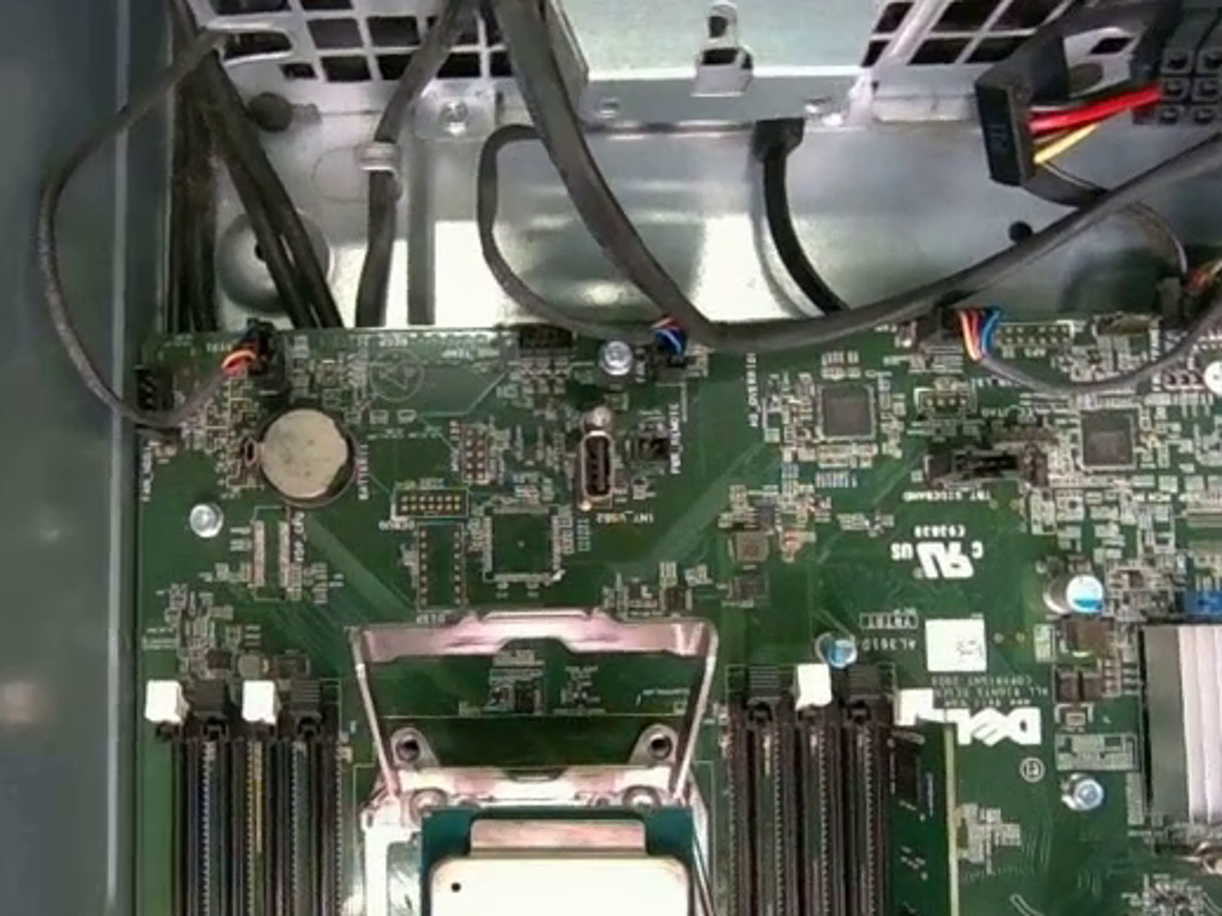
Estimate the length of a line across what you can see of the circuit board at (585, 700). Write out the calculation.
Real size ≈ 20.7 cm
Edge pixels: (189, 700), (1140, 700)
Apparent size = 1140 − 189 = 951 px
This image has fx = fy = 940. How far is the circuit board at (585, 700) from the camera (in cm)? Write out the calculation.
Depth = focal length × real size / apparent size = 940 × 20.7 / 951 = 20.5 cm
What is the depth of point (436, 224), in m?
0.231
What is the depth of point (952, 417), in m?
0.209
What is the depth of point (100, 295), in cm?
20.2
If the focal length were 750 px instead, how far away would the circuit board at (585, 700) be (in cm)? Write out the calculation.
Depth = focal length × real size / apparent size = 750 × 20.7 / 951 = 16.3 cm
